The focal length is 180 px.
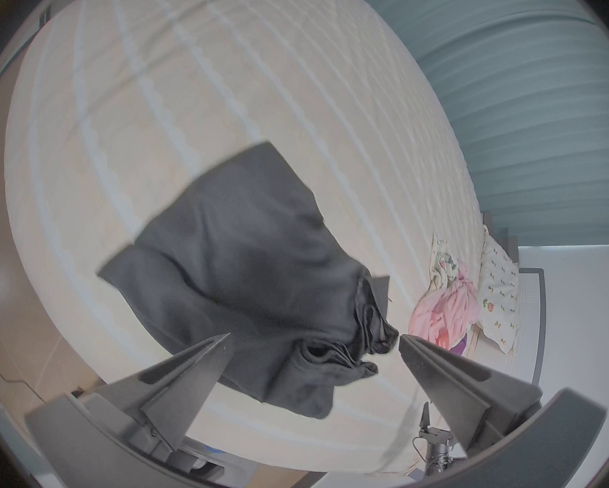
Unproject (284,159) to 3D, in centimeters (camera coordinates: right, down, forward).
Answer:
(-2.4, -9.9, 20.3)

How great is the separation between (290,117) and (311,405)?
377 mm

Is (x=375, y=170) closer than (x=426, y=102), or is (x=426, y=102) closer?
(x=375, y=170)

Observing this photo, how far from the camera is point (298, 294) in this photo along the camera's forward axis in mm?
186

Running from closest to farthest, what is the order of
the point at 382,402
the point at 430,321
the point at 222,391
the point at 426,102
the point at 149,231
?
the point at 149,231 < the point at 222,391 < the point at 382,402 < the point at 430,321 < the point at 426,102

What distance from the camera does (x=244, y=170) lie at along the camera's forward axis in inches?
6.44

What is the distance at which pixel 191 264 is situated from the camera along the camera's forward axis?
5.43 inches

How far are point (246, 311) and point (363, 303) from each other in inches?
6.09

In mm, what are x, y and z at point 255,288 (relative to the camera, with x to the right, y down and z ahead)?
(-46, 42, 165)

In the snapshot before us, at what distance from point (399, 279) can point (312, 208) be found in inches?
8.76

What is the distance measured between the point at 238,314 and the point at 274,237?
0.080 metres

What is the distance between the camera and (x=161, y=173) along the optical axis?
138 mm

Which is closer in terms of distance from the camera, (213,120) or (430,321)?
(213,120)

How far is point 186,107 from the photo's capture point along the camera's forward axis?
147 millimetres

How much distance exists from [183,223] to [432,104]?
0.977 metres

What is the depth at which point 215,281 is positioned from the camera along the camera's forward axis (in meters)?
0.147

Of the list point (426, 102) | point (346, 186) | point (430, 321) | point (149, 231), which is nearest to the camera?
point (149, 231)

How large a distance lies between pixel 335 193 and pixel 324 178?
2.4 cm

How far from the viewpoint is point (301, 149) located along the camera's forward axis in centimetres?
21.5

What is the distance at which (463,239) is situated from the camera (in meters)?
0.556

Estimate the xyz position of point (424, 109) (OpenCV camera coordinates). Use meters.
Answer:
(0.424, -0.490, 0.480)

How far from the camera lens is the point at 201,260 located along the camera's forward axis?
0.143m

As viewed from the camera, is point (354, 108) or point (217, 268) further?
point (354, 108)
